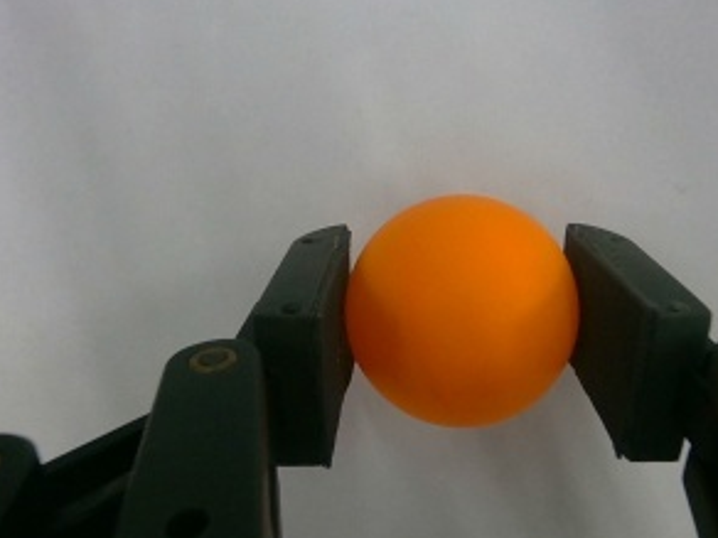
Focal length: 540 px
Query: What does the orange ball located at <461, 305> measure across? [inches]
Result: Roughly 1.5 in.
